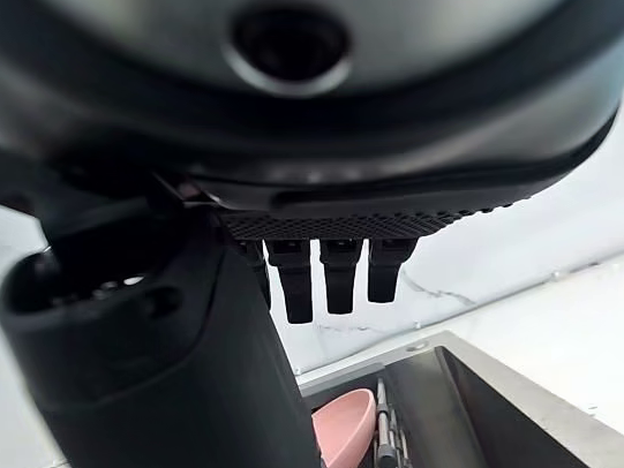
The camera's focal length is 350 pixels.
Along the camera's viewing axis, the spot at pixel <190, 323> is 52 mm out.
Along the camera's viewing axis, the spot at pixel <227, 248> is 62 mm out.
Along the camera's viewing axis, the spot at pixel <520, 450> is 167 mm out.
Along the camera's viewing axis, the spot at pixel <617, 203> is 521 mm out.
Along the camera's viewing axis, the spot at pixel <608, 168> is 522 mm out.
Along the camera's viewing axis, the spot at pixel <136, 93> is 48 mm out.
